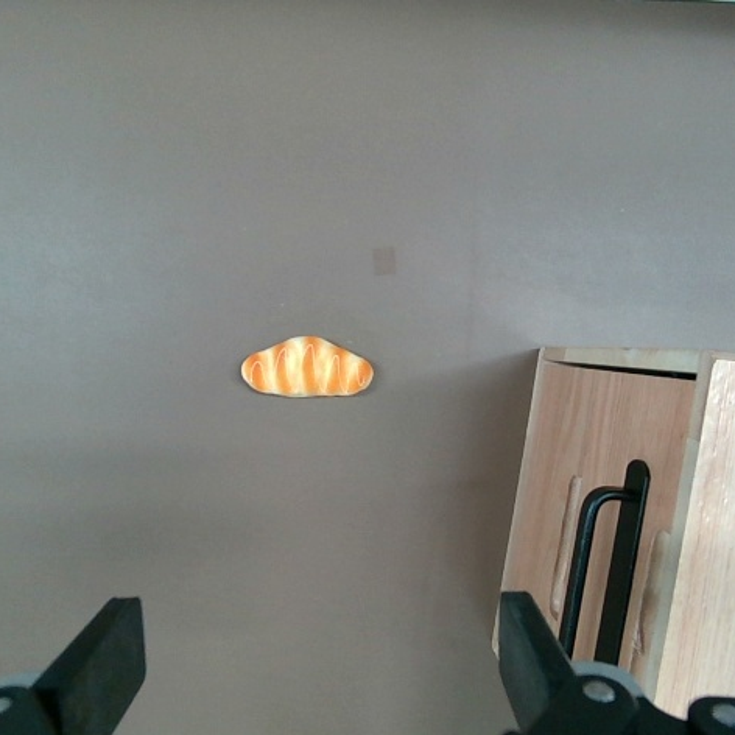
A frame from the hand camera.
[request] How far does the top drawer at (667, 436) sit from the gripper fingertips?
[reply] 28.9 centimetres.
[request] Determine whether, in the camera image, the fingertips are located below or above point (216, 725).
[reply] Above.
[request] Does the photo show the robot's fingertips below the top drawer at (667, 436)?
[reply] Yes.
